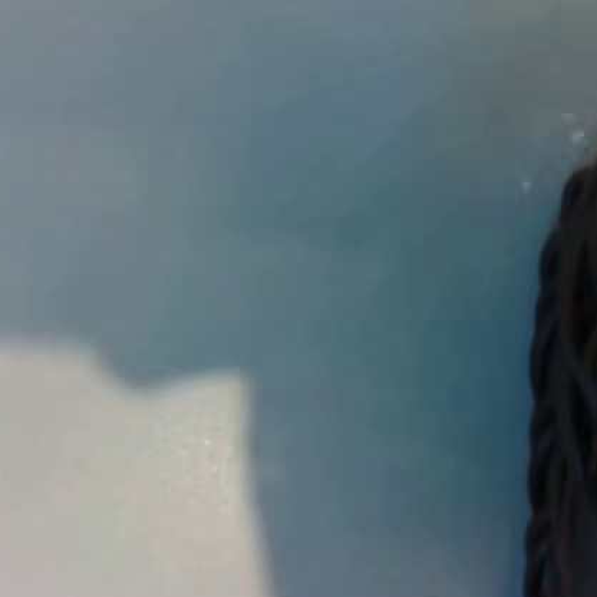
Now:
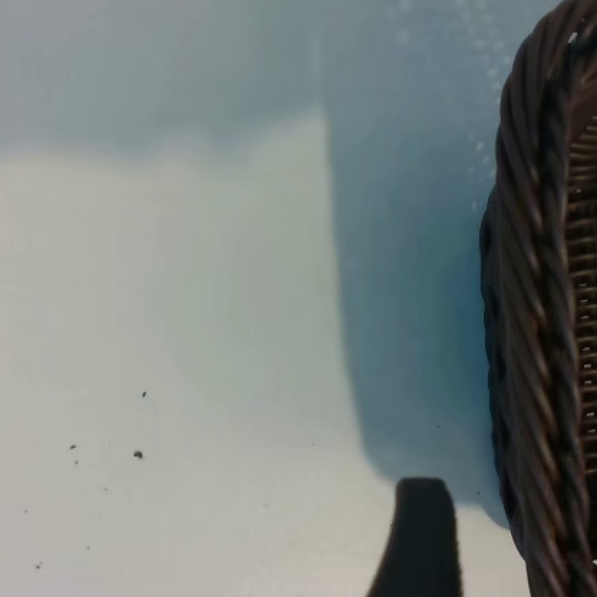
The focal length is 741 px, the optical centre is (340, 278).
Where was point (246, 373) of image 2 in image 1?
[136, 479]
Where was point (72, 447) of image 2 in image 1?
out of view
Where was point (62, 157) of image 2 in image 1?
out of view
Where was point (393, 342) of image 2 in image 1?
[420, 410]
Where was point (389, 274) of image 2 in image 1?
[427, 289]
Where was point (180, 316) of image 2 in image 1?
out of view
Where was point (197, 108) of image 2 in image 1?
out of view
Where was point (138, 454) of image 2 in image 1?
out of view
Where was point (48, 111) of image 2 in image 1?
out of view
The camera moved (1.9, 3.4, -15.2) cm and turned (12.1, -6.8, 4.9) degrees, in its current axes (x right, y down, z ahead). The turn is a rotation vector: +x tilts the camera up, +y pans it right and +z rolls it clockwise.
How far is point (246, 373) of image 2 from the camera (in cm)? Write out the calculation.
Match in image 1: (136, 479)
Lens distortion: small
With the camera's turn undone = (136, 479) rotated by (-12.1, 6.8, -4.9) degrees = (241, 667)
Shift in y = 667 - 373 = 294 px
Pixels from centre = 667 - 278 = 389 px
Depth = (focal length * move down - pixels from centre * move ahead) / shift = (741 * 3.4 - 389 * (-15.2)) / 294 = (2519.4 - (-5912.8)) / 294 = 8432.2 / 294 = 28.7 cm
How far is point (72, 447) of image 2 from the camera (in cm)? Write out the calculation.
Match in image 1: out of view, so can't triangulate
Depth by eye ~ 27.2 cm
